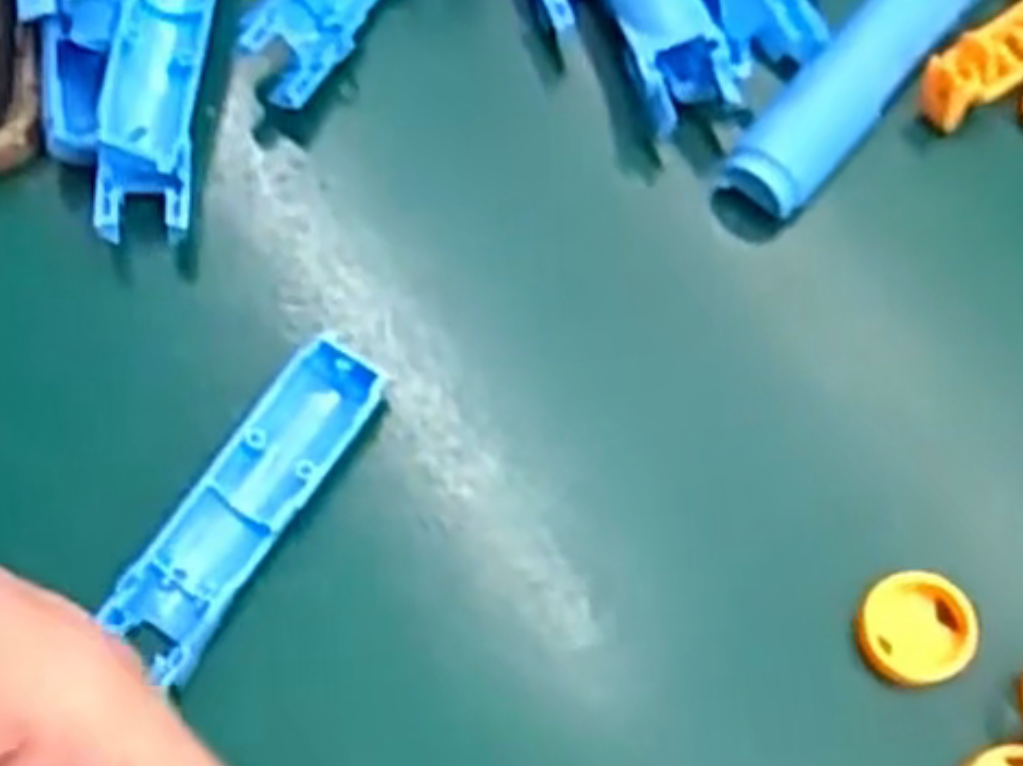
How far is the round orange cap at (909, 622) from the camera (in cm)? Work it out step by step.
Edge pixels: (853, 629), (979, 629)
Actual size ≈ 2.3 cm
Apparent size = 979 − 853 = 126 px
Focal length ≈ 1530 px
Distance from the camera = focal length × actual size ÷ apparent size = 1530 × 2.3 ÷ 126 = 27.9 cm
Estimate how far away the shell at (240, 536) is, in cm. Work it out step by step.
Edge pixels: (354, 354), (138, 657)
Actual size ≈ 7.1 cm
Apparent size = √((354 − 138)² + (657 − 354)²) = 372 px
Distance from the camera = focal length × actual size ÷ apparent size = 1530 × 7.1 ÷ 372 = 29.2 cm
